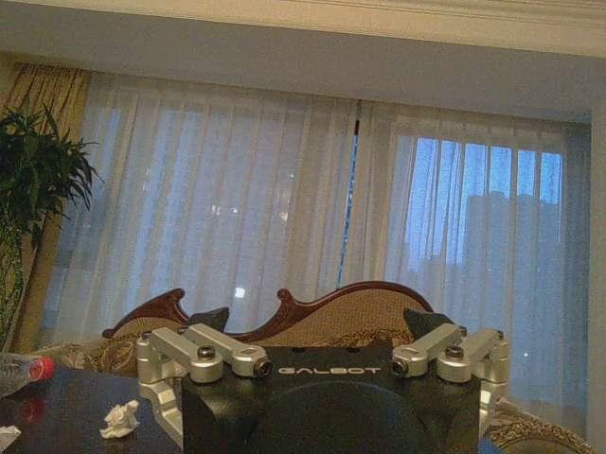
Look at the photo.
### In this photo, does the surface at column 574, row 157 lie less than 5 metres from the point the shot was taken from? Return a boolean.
true

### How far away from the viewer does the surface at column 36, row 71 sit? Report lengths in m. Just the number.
2.70

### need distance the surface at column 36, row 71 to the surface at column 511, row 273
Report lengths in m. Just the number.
3.67

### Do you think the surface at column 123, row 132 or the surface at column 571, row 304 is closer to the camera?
surface at column 571, row 304

